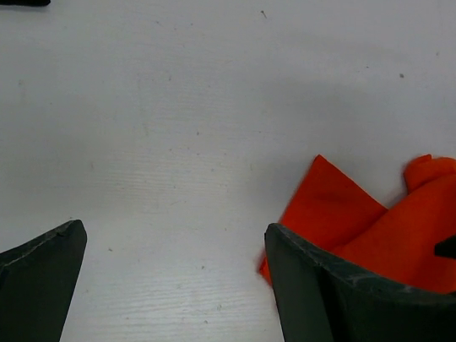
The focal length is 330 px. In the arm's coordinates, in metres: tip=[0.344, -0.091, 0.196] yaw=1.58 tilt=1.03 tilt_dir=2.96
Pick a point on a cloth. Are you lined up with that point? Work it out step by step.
Cloth: at (331, 212)
Spot straight below the gripper: (125, 229)
Gap right in the image ≈ 0.234 m
Gap up in the image ≈ 0.021 m
Image right, in the arm's axes = (cos(yaw), sin(yaw)) = (cos(1.58), sin(1.58)) = (-0.009, 1.000)
Image up, in the arm's axes = (-sin(yaw), cos(yaw)) = (-1.000, -0.009)
Move = gap right × image right + gap up × image up = 0.234 × (-0.009, 1.000) + 0.021 × (-1.000, -0.009) = (-0.023, 0.234) m
Target = tip + move = (0.344, -0.091) + (-0.023, 0.234) = (0.321, 0.143) m
Distance to move = √((-0.023)² + 0.234²) = 0.235 m
Lined up (within 0.02 m)? 0.235 ≥ 0.02, so no
